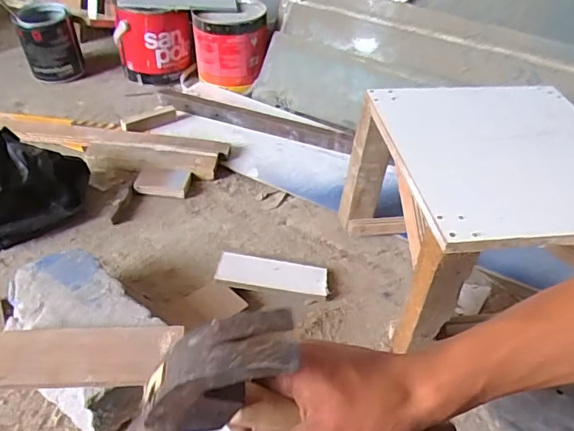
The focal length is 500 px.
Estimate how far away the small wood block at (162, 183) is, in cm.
81.2
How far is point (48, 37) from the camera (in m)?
1.000
